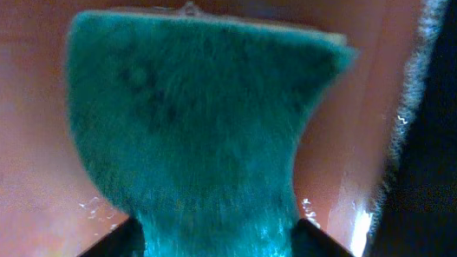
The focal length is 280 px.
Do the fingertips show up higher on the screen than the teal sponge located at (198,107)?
No.
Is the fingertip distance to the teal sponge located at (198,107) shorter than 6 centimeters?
Yes.
